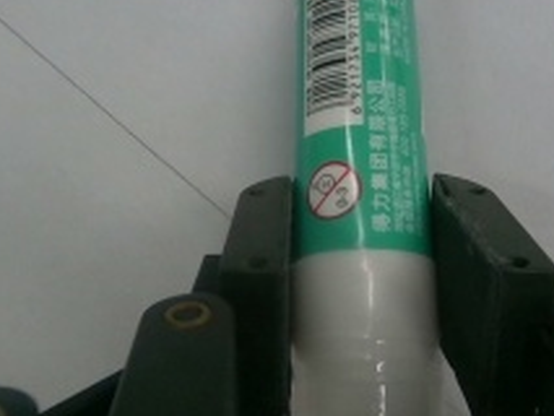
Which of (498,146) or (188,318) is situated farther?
(498,146)

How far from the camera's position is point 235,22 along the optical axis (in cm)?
13.4

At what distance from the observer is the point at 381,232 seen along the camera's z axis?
0.080m

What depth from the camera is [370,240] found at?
8.0cm

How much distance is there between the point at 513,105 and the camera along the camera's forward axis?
0.408 feet

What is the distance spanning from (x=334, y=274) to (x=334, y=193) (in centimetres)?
1.2

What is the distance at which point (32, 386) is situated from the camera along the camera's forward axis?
12.1 cm

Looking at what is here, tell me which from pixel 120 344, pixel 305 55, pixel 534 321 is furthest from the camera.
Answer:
pixel 120 344

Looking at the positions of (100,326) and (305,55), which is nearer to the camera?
(305,55)

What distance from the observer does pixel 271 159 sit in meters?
0.127

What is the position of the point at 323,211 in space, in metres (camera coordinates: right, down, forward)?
(0.007, 0.001, 0.083)

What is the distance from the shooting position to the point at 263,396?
0.242ft

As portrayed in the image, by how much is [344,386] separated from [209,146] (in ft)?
0.222

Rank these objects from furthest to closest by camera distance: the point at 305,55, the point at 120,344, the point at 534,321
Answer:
the point at 120,344, the point at 305,55, the point at 534,321

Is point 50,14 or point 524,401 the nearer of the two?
point 524,401

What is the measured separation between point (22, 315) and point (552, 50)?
0.132 metres

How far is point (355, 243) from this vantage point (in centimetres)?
8.0

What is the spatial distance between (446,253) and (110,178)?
0.078 metres

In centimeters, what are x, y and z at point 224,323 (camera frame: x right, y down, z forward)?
(-0.6, 1.4, 6.8)

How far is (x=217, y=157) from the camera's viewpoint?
128mm

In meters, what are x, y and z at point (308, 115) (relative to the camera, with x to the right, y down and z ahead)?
(0.005, -0.015, 0.091)

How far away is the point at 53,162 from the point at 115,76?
24 millimetres

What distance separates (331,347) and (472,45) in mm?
84
